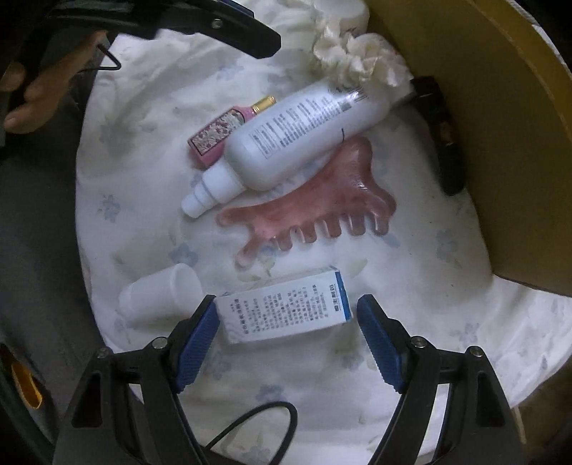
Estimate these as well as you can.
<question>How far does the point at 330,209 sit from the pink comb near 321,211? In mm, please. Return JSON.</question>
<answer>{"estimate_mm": 4}</answer>
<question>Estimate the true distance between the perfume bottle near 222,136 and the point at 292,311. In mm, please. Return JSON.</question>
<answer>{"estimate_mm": 96}</answer>
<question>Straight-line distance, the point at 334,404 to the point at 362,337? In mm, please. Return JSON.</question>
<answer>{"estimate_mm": 50}</answer>
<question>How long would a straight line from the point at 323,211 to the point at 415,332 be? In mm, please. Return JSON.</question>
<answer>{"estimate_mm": 85}</answer>
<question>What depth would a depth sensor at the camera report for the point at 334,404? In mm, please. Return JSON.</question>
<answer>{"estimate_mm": 103}</answer>
